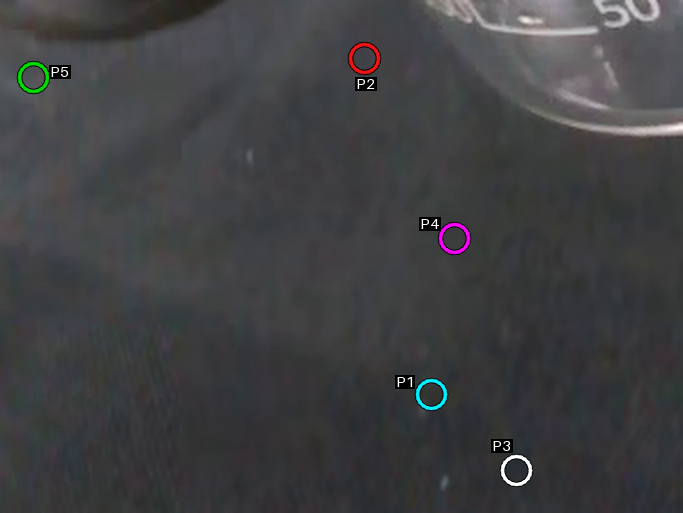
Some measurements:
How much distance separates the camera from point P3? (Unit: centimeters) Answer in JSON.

{"result_cm": 12.8}

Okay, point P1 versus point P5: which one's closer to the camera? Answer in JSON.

{"result": "point P1"}

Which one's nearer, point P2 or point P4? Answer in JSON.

{"result": "point P4"}

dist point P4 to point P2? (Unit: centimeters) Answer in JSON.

{"result_cm": 3.3}

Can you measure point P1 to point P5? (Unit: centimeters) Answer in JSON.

{"result_cm": 8.9}

